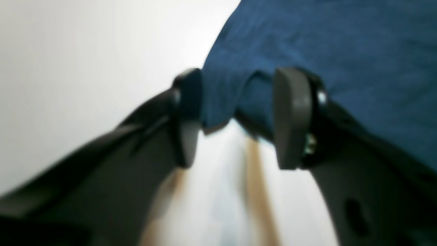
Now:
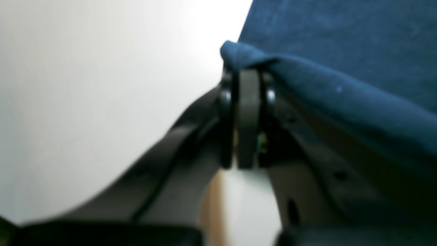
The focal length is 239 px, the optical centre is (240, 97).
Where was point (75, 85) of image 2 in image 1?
out of view
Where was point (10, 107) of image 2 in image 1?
out of view
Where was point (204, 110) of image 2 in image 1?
on the gripper
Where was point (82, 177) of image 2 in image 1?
out of view
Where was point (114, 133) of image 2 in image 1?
out of view
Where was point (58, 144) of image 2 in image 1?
out of view
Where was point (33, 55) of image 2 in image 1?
out of view
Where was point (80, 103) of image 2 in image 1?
out of view
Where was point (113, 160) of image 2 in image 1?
out of view
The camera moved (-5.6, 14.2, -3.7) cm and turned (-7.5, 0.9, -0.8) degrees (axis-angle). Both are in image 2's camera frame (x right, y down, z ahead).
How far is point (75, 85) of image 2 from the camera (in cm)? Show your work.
Same point in image 1: out of view, so can't triangulate
Depth ≈ 16.8 cm
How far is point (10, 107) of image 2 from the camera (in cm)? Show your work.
Same point in image 1: out of view, so can't triangulate
Depth ≈ 16.1 cm
